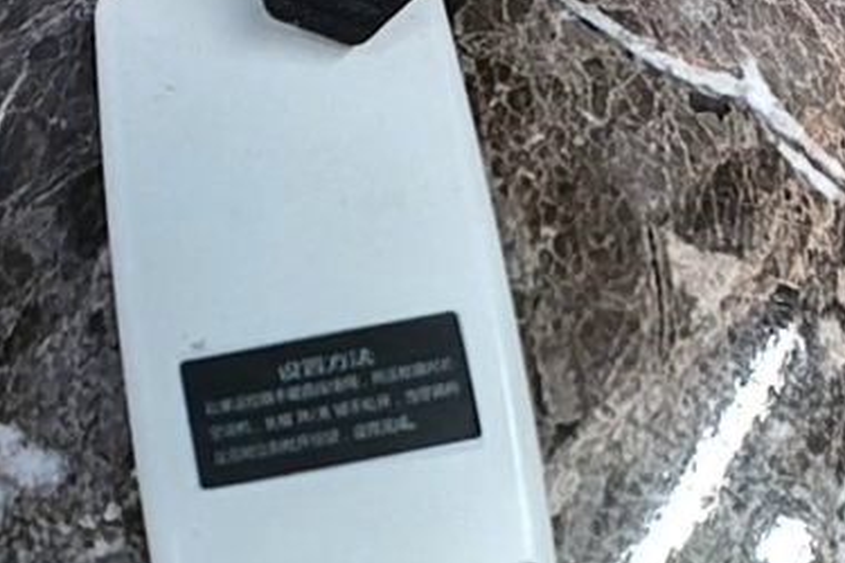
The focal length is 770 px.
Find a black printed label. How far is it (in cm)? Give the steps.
Location: (348, 397)
Edge pixels: (192, 427), (469, 374)
Size in pixels = √((469 − 192)² + (427 − 374)²) = 282 px
Actual size ≈ 3.6 cm
Distance from the camera = focal length × actual size ÷ size in pixels = 770 × 3.6 ÷ 282 = 9.8 cm
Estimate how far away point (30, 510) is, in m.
0.114
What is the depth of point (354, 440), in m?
0.098
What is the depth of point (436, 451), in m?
0.098
